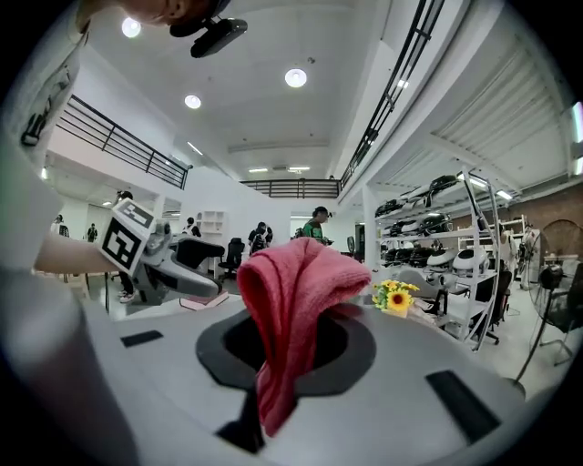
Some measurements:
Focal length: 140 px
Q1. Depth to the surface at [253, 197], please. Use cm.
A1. 387 cm or so.

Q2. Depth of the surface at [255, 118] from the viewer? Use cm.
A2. Around 434 cm.

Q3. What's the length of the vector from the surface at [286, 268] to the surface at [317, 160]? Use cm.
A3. I'd say 711 cm.

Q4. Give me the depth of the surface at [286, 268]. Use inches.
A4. About 3 in.

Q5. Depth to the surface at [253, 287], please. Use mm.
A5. Around 74 mm.

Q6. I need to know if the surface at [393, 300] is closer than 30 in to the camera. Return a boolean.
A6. True

